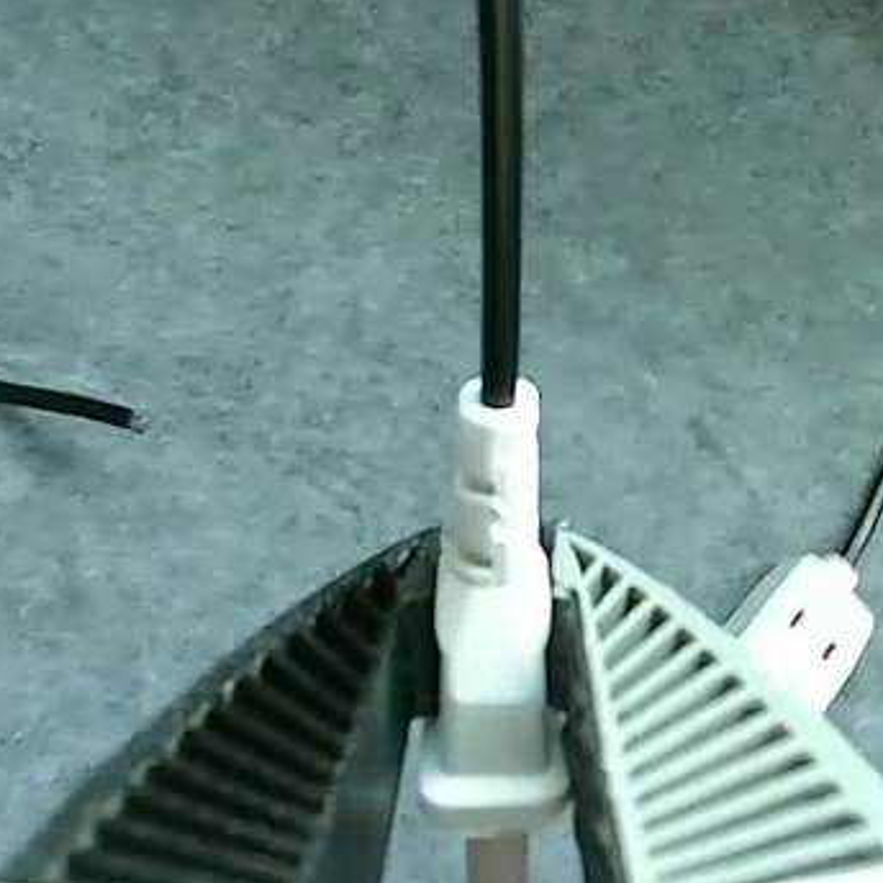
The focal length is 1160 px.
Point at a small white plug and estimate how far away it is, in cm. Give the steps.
Pixel: (809, 627)
Endpoints: (764, 582), (855, 660)
Apparent size = √((855 - 764)² + (660 - 582)²) = 120 px
True size ≈ 3.2 cm
Depth = focal length × true size / apparent size = 1160 × 3.2 / 120 = 30.9 cm
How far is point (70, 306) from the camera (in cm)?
29.3
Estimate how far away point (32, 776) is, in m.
0.270
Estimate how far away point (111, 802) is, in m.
0.087
